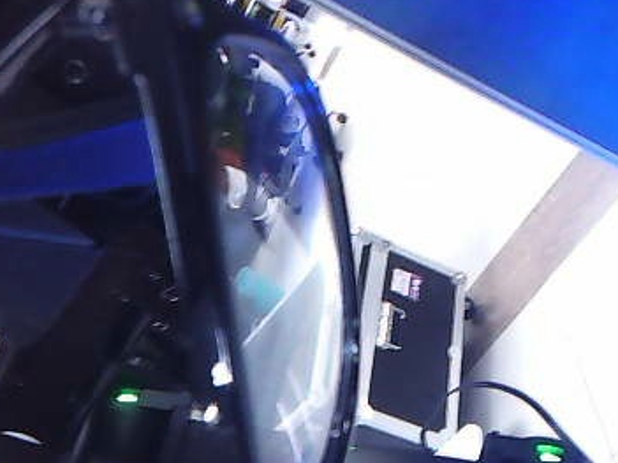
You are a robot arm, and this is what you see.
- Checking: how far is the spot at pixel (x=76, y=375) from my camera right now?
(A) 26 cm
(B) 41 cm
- B
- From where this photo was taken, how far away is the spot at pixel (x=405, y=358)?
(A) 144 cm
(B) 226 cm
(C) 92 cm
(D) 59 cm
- B
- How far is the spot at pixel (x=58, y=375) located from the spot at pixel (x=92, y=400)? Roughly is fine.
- 2 cm
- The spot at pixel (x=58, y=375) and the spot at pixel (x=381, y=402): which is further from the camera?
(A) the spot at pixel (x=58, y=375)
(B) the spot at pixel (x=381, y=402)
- B
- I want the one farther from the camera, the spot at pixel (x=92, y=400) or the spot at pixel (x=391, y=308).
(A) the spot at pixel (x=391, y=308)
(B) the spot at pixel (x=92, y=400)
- A
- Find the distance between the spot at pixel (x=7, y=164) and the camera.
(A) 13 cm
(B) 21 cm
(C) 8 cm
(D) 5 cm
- A
